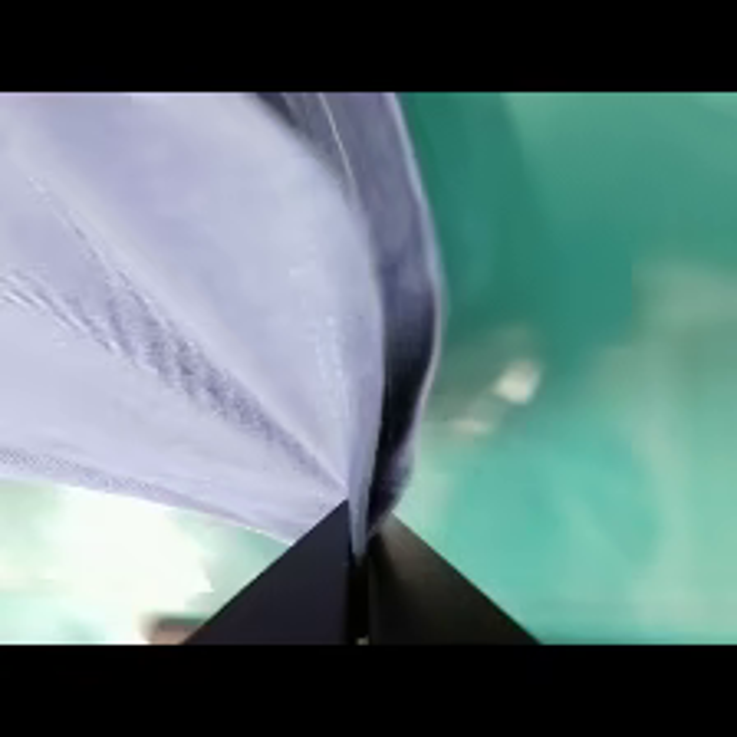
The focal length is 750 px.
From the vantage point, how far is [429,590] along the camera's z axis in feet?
0.395

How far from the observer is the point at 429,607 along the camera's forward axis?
0.115 metres

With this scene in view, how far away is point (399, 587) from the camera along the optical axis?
12.1 cm

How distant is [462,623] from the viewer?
10.9cm

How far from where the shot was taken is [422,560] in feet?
0.437

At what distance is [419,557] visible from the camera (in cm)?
13.4

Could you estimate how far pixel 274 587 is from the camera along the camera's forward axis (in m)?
0.121

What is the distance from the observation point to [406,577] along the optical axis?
125 mm

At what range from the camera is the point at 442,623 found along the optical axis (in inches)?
4.27
